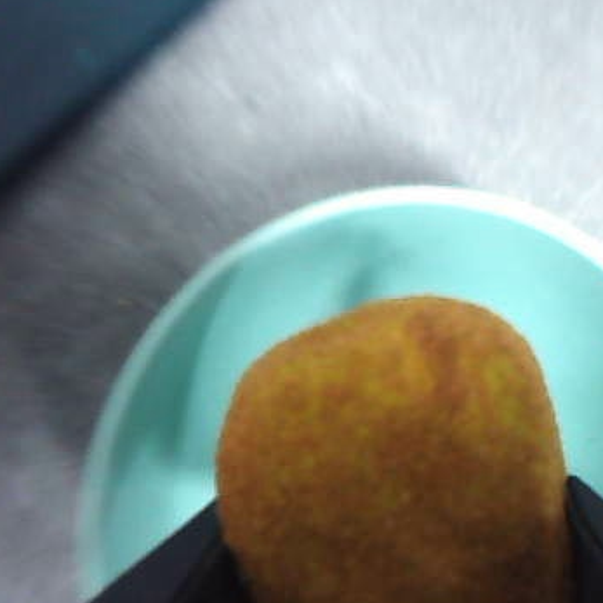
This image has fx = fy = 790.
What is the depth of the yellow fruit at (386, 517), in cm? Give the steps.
True size ~ 4.4 cm
Endpoints: (224, 528), (564, 507)
Size in the image = sqrt((564 - 224)**2 + (528 - 507)**2) = 341 px
Depth = focal length * true size / size in the image = 790 * 4.4 / 341 = 10.2 cm
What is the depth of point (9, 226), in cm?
19.1
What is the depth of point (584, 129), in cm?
22.1
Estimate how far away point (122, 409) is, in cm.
14.0
